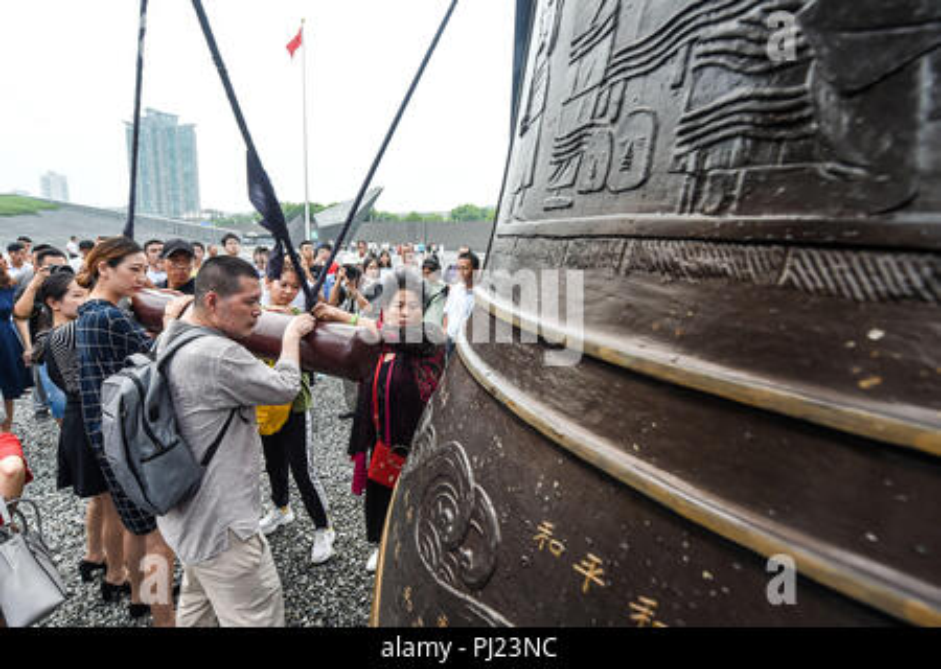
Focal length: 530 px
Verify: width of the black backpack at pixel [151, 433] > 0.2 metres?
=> yes
